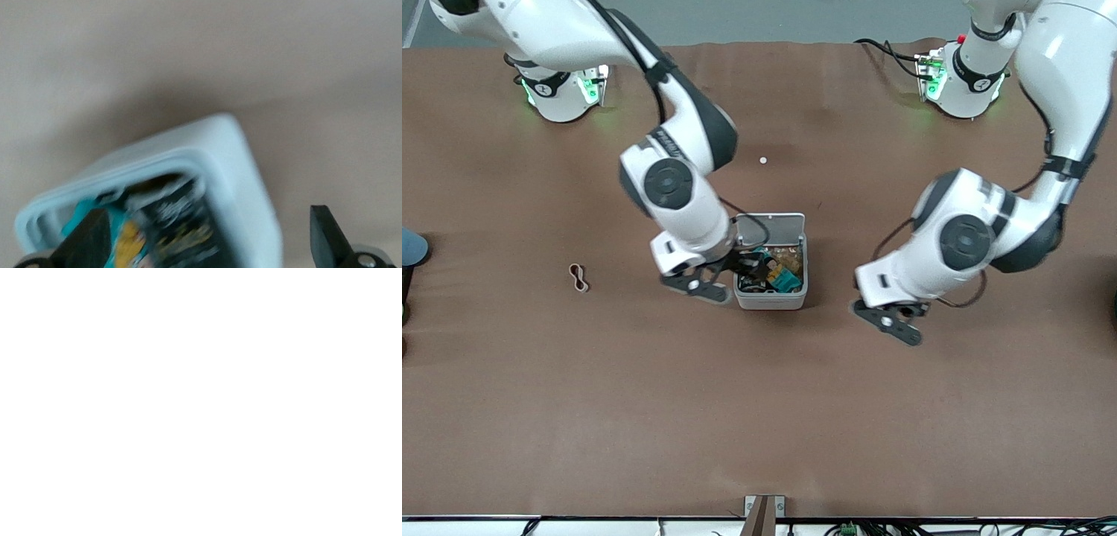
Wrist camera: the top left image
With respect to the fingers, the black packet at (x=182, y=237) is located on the left.
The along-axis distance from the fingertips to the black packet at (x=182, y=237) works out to 3.1 centimeters.
